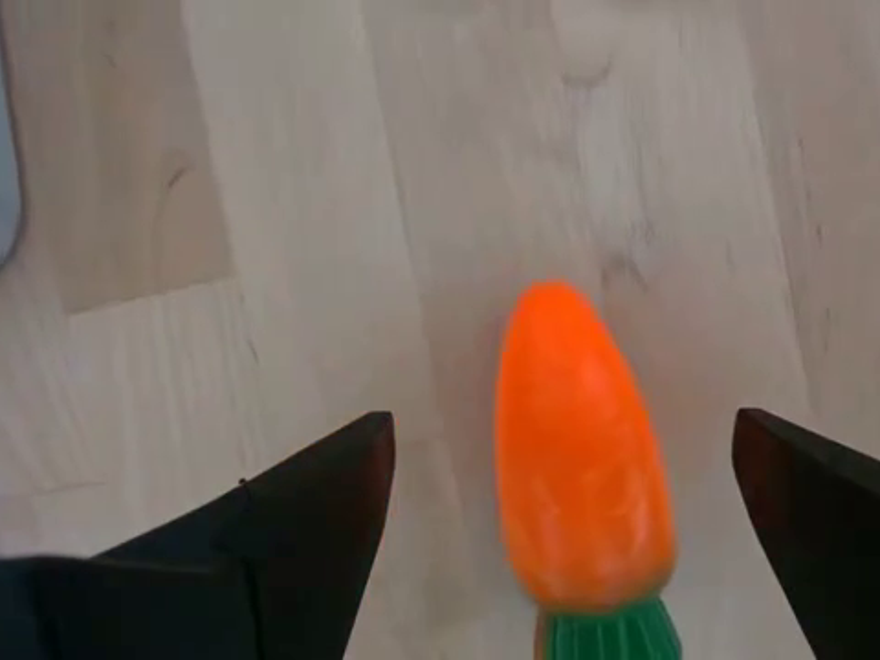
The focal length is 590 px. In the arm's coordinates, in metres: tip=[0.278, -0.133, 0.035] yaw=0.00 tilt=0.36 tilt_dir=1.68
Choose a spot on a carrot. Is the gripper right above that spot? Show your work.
Carrot: at (585, 516)
Spot straight below the gripper: (556, 416)
Gap right in the picture ≈ 0.006 m
Gap up in the picture ≈ -0.021 m
Picture right, in the arm's axes = (cos(yaw), sin(yaw)) = (cos(0.00), sin(0.00)) = (1.000, 0.000)
Picture up, in the arm's axes = (-sin(yaw), cos(yaw)) = (0.000, 1.000)
Move = gap right × picture right + gap up × picture up = 0.006 × (1.000, 0.000) + (-0.021) × (0.000, 1.000) = (0.006, -0.021) m
Goal = tip + move = (0.278, -0.133) + (0.006, -0.021) = (0.284, -0.154) m
Length of the move = √(0.006² + (-0.021)²) = 0.022 m
Lined up (within 0.02 m)? 0.022 ≥ 0.02, so no
